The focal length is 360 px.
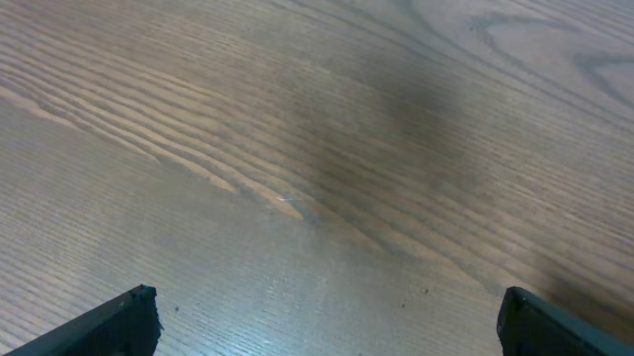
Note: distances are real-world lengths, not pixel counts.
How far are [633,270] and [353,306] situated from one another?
0.791ft

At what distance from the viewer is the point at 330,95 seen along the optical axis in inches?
13.20

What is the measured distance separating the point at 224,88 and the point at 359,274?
207 millimetres

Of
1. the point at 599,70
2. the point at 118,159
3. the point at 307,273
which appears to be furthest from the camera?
the point at 599,70

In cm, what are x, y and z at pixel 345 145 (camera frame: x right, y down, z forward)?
(2.6, -2.9, 32.1)

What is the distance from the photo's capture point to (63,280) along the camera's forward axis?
28.7 centimetres

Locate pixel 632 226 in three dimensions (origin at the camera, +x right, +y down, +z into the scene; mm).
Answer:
(277, 43, 305)

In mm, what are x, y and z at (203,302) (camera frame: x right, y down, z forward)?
(-90, 99, 284)

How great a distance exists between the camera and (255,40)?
0.35 m

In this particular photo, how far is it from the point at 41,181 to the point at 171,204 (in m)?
0.12

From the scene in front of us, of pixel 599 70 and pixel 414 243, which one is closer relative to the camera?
pixel 414 243

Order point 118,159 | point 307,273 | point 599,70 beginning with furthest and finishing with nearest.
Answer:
point 599,70, point 118,159, point 307,273

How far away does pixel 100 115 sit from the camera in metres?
0.33

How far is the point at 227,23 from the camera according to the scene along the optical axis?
355 mm

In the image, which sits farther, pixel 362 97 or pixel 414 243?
pixel 362 97

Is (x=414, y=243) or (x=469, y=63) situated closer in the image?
(x=414, y=243)

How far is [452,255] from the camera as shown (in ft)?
0.97

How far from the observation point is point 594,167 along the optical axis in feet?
1.05

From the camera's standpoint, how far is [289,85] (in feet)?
1.11

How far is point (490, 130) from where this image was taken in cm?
32.8

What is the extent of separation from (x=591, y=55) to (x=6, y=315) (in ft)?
1.88

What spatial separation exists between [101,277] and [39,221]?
74mm

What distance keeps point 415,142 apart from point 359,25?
13.3 centimetres
